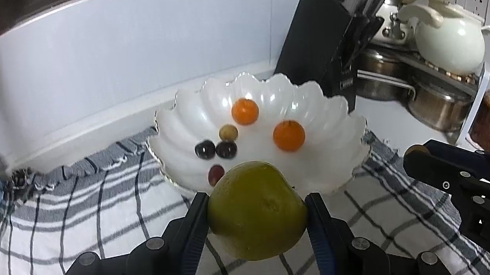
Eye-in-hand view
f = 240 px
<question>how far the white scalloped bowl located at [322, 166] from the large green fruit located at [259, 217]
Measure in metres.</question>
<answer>0.24</answer>
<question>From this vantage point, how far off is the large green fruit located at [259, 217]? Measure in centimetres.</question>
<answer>9</answer>
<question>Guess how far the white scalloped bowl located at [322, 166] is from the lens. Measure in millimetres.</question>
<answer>316</answer>
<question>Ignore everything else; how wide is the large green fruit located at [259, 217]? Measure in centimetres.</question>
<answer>4</answer>
